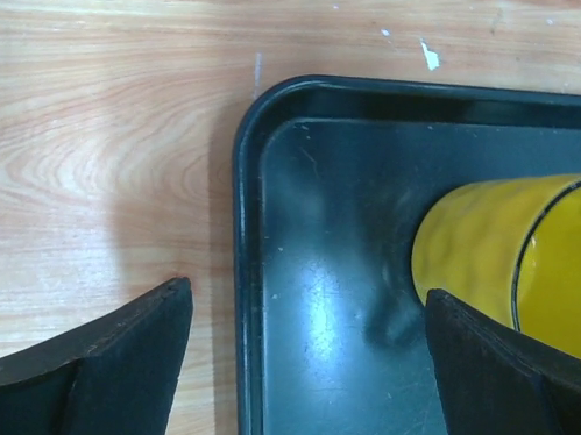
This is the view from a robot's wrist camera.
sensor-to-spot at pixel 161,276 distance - 21 centimetres
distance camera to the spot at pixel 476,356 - 10 centimetres
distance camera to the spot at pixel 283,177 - 22 centimetres
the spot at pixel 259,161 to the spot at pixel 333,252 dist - 6 centimetres
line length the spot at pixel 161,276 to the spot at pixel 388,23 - 17 centimetres
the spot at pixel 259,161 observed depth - 22 centimetres
